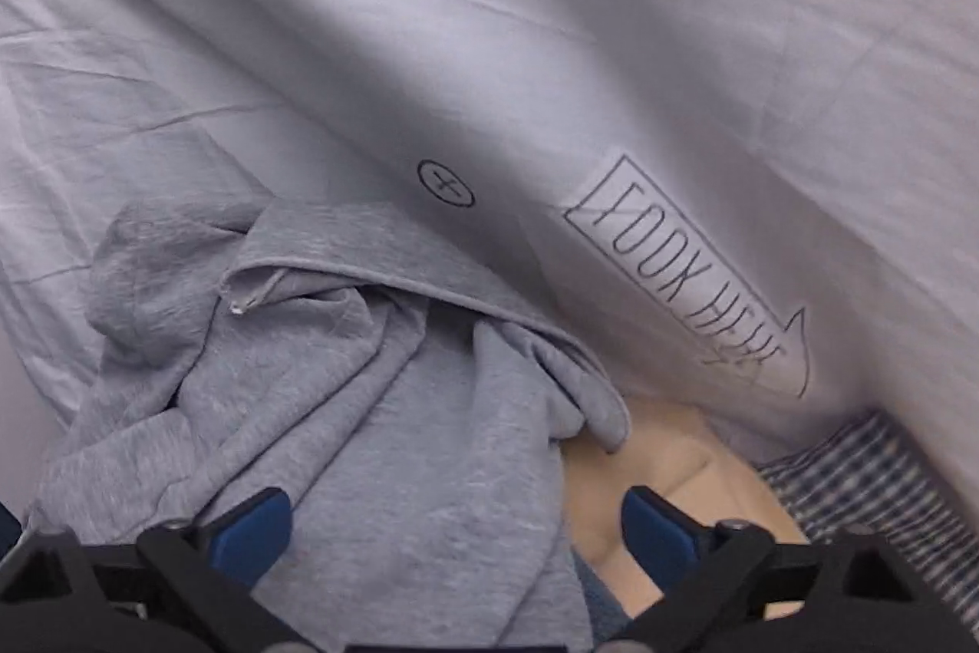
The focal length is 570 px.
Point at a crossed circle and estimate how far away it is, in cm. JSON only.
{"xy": [445, 184], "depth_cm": 23.7}
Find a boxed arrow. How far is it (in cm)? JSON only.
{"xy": [688, 279], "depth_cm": 23.0}
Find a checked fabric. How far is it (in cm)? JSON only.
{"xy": [888, 496], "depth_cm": 22.7}
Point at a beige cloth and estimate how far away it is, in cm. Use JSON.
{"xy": [671, 456], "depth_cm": 24.9}
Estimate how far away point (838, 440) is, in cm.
24.0
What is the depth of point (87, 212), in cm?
22.9
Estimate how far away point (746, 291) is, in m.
0.231
